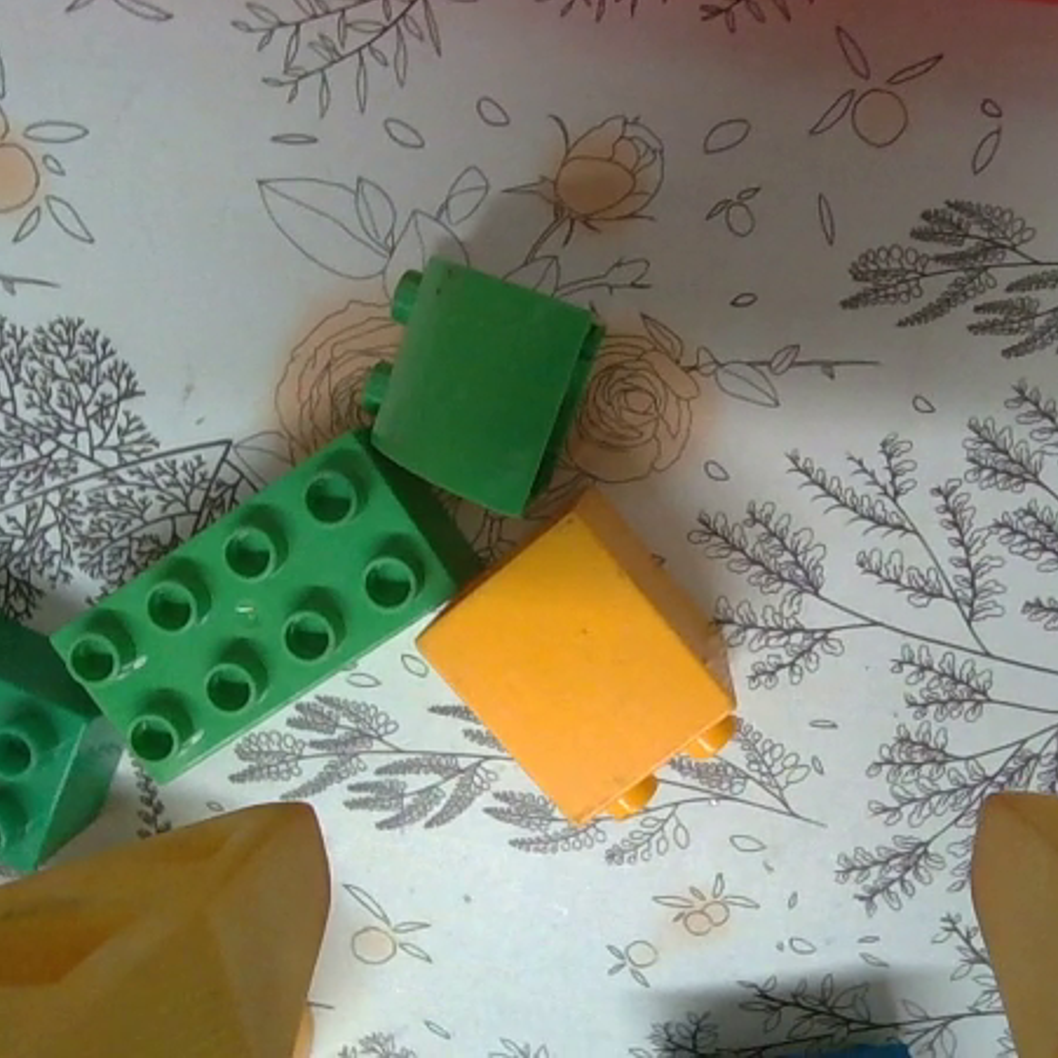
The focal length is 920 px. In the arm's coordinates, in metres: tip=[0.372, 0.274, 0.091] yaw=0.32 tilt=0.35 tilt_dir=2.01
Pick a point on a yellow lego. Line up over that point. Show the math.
Yellow lego: at (578, 648)
Spot straight below the gripper: (661, 707)
Offset right in the image ≈ -0.012 m
Offset up in the image ≈ 0.009 m
Image right, in the arm's axes = (cos(yaw), sin(yaw)) = (cos(0.32), sin(0.32)) = (0.949, 0.315)
Image up, in the arm's axes = (-sin(yaw), cos(yaw)) = (-0.315, 0.949)
Move = offset right · image right + offset up · image up = -0.012 · (0.949, 0.315) + 0.009 · (-0.315, 0.949) = (-0.014, 0.005) m
Target = tip + move = (0.372, 0.274) + (-0.014, 0.005) = (0.358, 0.279) m
Distance to move = √((-0.014)² + 0.005²) = 0.015 m
Already lined up (within 0.02 m)? 0.015 < 0.02, so yes
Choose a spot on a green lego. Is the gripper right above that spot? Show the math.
Green lego: at (343, 552)
Spot straight below the gripper: (661, 707)
Offset right in the image ≈ -0.050 m
Offset up in the image ≈ 0.023 m
Image right, in the arm's axes = (cos(yaw), sin(yaw)) = (cos(0.32), sin(0.32)) = (0.949, 0.315)
Image up, in the arm's axes = (-sin(yaw), cos(yaw)) = (-0.315, 0.949)
Move = offset right · image right + offset up · image up = -0.050 · (0.949, 0.315) + 0.023 · (-0.315, 0.949) = (-0.055, 0.006) m
Target = tip + move = (0.372, 0.274) + (-0.055, 0.006) = (0.317, 0.280) m
Distance to move = √((-0.055)² + 0.006²) = 0.055 m
Lined up (within 0.02 m)? 0.055 ≥ 0.02, so no
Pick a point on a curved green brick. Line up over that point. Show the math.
Curved green brick: at (475, 402)
Spot straight below the gripper: (661, 707)
Offset right in the image ≈ -0.026 m
Offset up in the image ≈ 0.045 m
Image right, in the arm's axes = (cos(yaw), sin(yaw)) = (cos(0.32), sin(0.32)) = (0.949, 0.315)
Image up, in the arm's axes = (-sin(yaw), cos(yaw)) = (-0.315, 0.949)
Move = offset right · image right + offset up · image up = -0.026 · (0.949, 0.315) + 0.045 · (-0.315, 0.949) = (-0.039, 0.035) m
Target = tip + move = (0.372, 0.274) + (-0.039, 0.035) = (0.333, 0.309) m
Distance to move = √((-0.039)² + 0.035²) = 0.052 m
Already lined up (within 0.02 m)? 0.052 ≥ 0.02, so no
